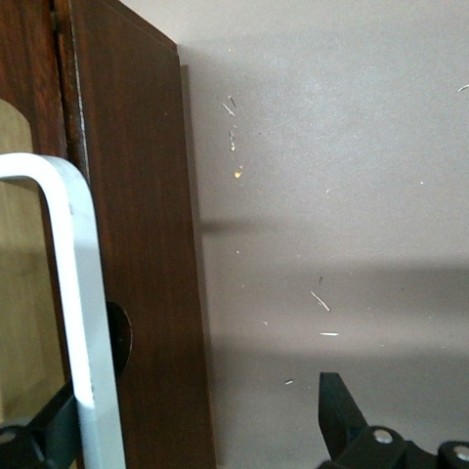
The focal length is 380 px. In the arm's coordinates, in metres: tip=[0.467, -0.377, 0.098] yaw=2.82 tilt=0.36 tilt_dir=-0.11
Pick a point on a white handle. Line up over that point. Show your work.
White handle: at (61, 181)
Spot straight below the gripper: (269, 304)
Error right in the image ≈ -0.027 m
Error up in the image ≈ 0.088 m
Image right, in the arm's axes = (cos(yaw), sin(yaw)) = (cos(2.82), sin(2.82)) = (-0.949, 0.316)
Image up, in the arm's axes = (-sin(yaw), cos(yaw)) = (-0.316, -0.949)
Move = error right · image right + error up · image up = -0.027 · (-0.949, 0.316) + 0.088 · (-0.316, -0.949) = (-0.002, -0.092) m
New position = tip + move = (0.467, -0.377) + (-0.002, -0.092) = (0.465, -0.469) m
Length of the move = √((-0.002)² + (-0.092)²) = 0.092 m
Lined up before moving (within 0.02 m)? 0.092 ≥ 0.02, so no
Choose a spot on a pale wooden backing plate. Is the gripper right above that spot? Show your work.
Pale wooden backing plate: at (2, 222)
Spot straight below the gripper: (269, 304)
Error right in the image ≈ -0.053 m
Error up in the image ≈ 0.074 m
Image right, in the arm's axes = (cos(yaw), sin(yaw)) = (cos(2.82), sin(2.82)) = (-0.949, 0.316)
Image up, in the arm's axes = (-sin(yaw), cos(yaw)) = (-0.316, -0.949)
Move = error right · image right + error up · image up = -0.053 · (-0.949, 0.316) + 0.074 · (-0.316, -0.949) = (0.027, -0.087) m
New position = tip + move = (0.467, -0.377) + (0.027, -0.087) = (0.494, -0.464) m
Length of the move = √(0.027² + (-0.087)²) = 0.091 m
Lined up (within 0.02 m)? 0.091 ≥ 0.02, so no
